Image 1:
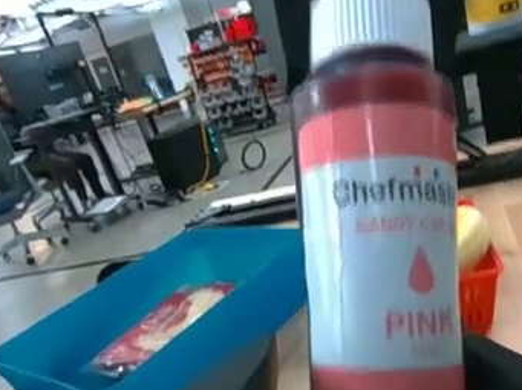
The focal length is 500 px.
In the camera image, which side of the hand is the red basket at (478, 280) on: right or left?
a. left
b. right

b

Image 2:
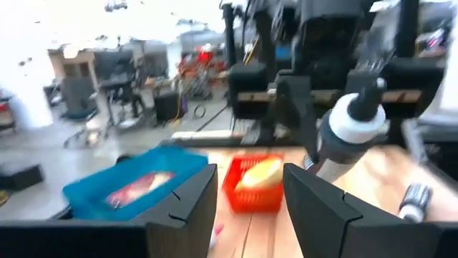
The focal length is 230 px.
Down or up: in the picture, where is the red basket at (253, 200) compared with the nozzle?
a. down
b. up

a

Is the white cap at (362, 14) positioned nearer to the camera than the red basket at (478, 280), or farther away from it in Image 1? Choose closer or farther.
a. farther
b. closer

b

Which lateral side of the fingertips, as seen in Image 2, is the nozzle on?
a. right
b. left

a

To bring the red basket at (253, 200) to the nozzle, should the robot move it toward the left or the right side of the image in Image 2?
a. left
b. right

b

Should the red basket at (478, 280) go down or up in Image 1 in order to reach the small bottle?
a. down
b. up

b

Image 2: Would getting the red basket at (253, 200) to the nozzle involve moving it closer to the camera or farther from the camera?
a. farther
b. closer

b

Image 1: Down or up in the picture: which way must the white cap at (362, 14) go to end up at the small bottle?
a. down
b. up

a

